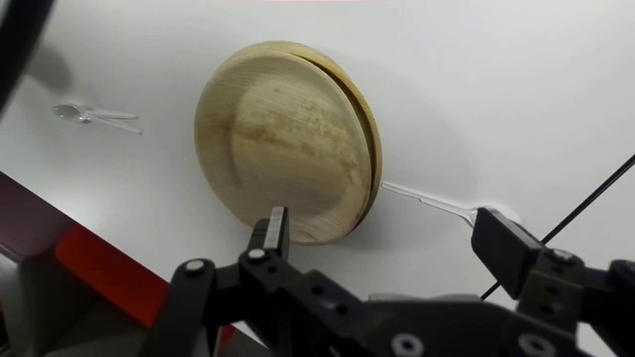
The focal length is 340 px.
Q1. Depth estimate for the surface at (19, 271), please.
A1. 111.4 cm.

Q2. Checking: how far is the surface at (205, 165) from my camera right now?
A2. 46.9 cm.

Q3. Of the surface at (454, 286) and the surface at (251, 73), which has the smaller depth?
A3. The surface at (251, 73).

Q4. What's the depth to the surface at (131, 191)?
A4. 62.9 cm.

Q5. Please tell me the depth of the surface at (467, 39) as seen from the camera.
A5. 34.2 cm.

